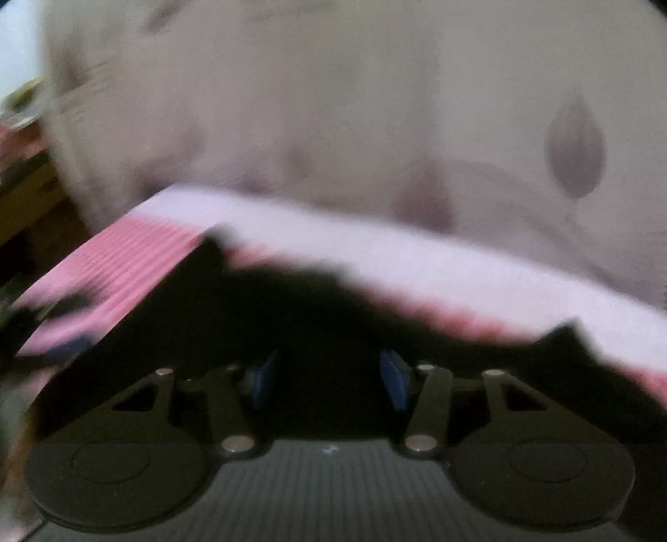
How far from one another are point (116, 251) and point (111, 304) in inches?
5.39

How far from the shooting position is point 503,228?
0.271 m

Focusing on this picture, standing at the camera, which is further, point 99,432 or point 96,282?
point 96,282

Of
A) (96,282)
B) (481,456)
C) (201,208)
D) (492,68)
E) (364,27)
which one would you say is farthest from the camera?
(201,208)

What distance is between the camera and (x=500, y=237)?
10.90 inches

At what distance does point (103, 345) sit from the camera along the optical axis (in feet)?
0.620

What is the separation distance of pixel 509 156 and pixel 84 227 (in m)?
1.137

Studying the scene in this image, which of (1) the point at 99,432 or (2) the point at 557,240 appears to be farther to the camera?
(2) the point at 557,240

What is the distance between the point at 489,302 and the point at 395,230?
118mm

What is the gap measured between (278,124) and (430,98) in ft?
0.641

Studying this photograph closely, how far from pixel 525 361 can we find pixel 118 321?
319 millimetres

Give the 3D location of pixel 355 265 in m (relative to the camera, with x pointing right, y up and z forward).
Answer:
(0.019, 0.010, 0.258)

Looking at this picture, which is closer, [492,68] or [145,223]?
[492,68]

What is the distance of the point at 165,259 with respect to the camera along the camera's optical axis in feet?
1.006

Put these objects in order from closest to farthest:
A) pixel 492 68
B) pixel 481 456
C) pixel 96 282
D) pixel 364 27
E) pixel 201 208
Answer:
pixel 481 456, pixel 492 68, pixel 364 27, pixel 96 282, pixel 201 208

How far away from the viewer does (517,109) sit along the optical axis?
20.0 cm

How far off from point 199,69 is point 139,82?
0.530ft

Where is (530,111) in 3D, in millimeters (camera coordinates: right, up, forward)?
(165, 138, 194)

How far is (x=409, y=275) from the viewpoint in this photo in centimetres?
23.9

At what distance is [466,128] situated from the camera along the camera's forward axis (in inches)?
9.39

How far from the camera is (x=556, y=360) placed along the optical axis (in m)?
0.151

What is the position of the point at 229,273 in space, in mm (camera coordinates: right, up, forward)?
(-84, 4, 245)

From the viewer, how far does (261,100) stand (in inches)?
13.48
